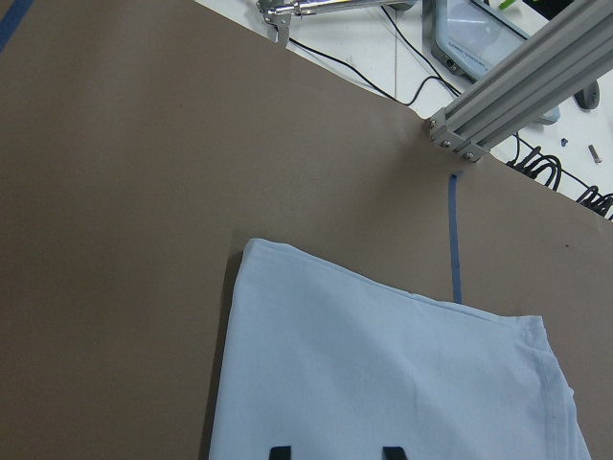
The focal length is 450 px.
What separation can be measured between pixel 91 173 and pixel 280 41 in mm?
357

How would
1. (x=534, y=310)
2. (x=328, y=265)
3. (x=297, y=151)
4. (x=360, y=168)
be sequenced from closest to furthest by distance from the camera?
(x=328, y=265), (x=297, y=151), (x=360, y=168), (x=534, y=310)

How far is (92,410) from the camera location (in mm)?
237

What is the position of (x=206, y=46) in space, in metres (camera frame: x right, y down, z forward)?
(-0.085, -0.156, 0.374)

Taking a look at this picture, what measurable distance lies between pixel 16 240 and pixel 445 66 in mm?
704

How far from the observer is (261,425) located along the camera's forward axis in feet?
0.905

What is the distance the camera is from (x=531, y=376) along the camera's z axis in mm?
413

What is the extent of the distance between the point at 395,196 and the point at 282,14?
304mm

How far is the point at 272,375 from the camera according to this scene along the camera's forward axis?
0.955 feet

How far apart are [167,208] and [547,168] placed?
24.44 inches

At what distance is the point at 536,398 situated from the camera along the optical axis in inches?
15.95

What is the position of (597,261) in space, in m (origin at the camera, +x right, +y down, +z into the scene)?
(0.362, 0.036, 0.554)

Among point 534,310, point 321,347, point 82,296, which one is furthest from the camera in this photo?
point 534,310

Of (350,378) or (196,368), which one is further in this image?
(350,378)

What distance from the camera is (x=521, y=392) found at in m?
0.399

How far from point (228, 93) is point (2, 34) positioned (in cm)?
15.7

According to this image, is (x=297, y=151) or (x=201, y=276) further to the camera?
(x=297, y=151)

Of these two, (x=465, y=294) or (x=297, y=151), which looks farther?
(x=465, y=294)

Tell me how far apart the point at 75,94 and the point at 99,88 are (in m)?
0.017

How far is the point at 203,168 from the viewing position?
0.328 m

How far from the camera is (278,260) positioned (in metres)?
0.323

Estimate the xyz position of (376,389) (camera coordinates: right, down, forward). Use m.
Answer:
(0.051, 0.115, 0.326)

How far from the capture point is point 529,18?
101.5 centimetres
